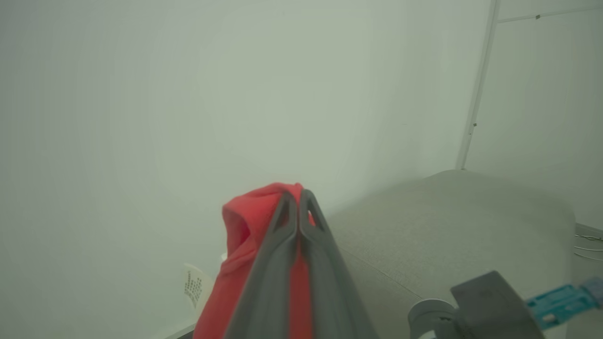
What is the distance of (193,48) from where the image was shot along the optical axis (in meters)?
0.47

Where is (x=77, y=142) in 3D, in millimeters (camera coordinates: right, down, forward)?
(-410, -67, 397)

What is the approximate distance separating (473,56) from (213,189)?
165.3 centimetres

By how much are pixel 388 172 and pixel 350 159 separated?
32.6 cm

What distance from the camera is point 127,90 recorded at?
424 mm

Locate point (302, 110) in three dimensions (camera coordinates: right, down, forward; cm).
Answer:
(-0.1, -21.0, 69.6)

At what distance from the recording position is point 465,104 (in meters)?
1.43

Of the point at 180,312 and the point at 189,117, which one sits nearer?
the point at 189,117

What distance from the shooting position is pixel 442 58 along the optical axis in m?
1.12

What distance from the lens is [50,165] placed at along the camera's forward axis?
0.38 metres

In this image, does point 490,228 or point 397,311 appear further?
point 490,228

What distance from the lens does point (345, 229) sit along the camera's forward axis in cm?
66.1

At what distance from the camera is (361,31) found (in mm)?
740

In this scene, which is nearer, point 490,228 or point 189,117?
point 189,117

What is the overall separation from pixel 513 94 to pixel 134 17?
1.44 metres

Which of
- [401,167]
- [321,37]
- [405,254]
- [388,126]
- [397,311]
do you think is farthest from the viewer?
[401,167]

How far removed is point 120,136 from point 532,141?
1519 millimetres

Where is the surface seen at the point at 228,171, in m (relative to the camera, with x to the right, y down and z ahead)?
(-0.194, -0.022, 0.606)

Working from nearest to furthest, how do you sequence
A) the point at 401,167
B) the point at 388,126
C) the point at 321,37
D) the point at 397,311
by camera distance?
the point at 397,311 → the point at 321,37 → the point at 388,126 → the point at 401,167

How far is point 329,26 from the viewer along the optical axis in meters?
0.66

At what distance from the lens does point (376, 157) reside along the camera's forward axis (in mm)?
1019

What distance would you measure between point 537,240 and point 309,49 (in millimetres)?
788

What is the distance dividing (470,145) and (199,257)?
1463 mm
